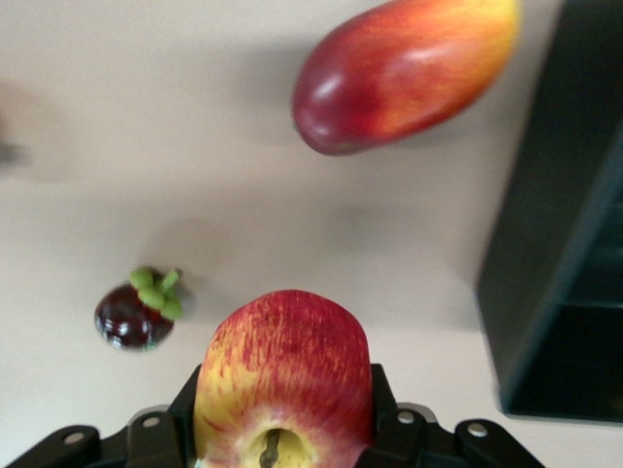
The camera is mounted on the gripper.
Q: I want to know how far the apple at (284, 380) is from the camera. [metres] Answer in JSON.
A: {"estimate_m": 0.121}
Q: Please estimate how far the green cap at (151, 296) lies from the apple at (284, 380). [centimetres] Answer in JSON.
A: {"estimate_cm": 21.6}
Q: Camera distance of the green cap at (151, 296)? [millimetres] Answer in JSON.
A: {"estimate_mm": 300}
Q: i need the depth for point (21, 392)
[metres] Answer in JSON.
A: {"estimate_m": 0.455}
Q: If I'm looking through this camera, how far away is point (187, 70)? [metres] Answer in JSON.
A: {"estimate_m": 0.230}
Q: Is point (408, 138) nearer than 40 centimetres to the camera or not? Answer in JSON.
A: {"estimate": true}
